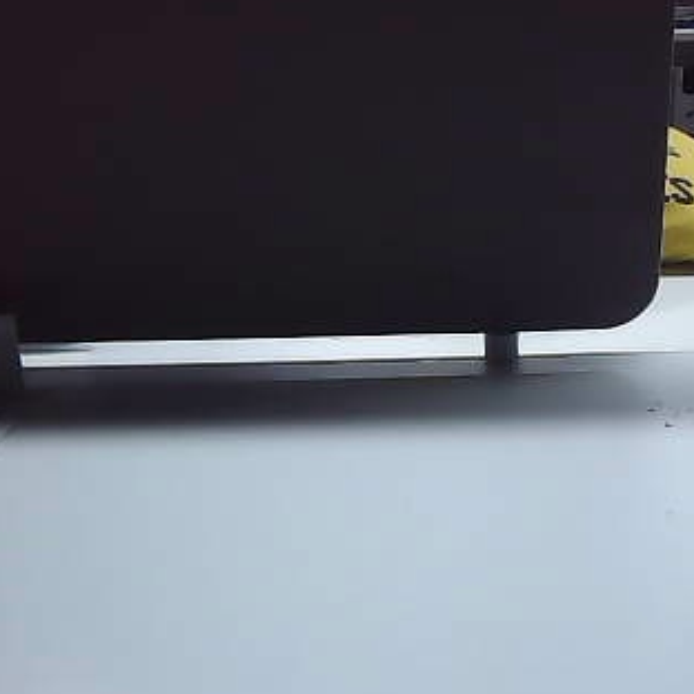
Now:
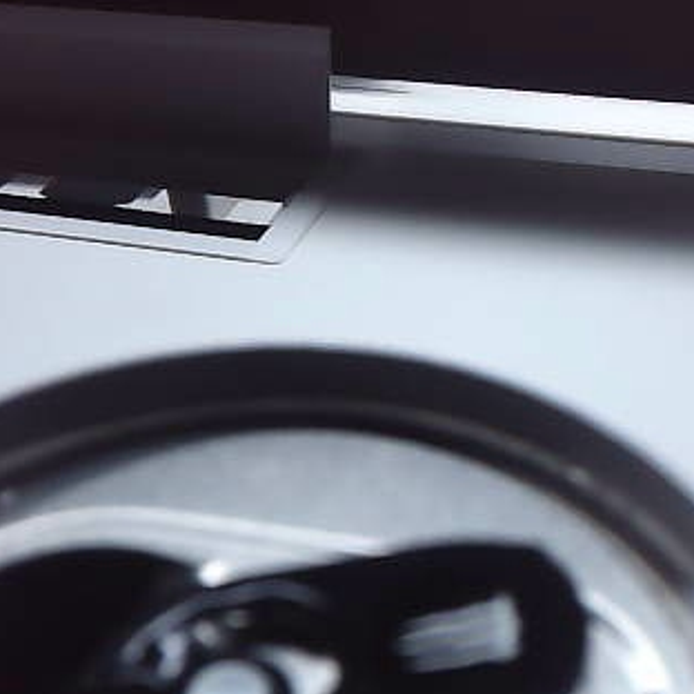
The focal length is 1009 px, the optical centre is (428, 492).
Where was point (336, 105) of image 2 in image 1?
[28, 363]
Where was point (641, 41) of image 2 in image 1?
[220, 303]
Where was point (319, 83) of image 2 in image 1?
[9, 349]
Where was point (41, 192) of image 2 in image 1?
out of view
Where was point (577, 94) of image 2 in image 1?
[190, 339]
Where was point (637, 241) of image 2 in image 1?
[223, 424]
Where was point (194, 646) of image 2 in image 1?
out of view
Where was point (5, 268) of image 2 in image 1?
out of view
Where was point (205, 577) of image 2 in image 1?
out of view
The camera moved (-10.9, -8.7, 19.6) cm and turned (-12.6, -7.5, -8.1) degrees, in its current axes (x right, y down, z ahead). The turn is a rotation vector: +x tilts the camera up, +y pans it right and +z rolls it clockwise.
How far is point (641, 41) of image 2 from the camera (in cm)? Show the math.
In image 1: (220, 303)
Lens distortion: small
Corrected for the turn = (220, 303) rotated by (12.6, 7.5, 8.1) degrees = (391, 45)
Disparity in x = 391 - 641 = -250 px
Pixels from centre = 391 - 428 = -37 px
Depth = (focal length * move right - pixels from centre * move ahead) / disparity = (1009 * (-10.9) - (-37) * 19.6) / (-250) = (-10998.1 - (-725.2)) / (-250) = -10272.9 / (-250) = 41.1 cm
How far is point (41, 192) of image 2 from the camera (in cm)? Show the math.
In image 1: out of view, so can't triangulate
Estimated depth ~ 43.3 cm
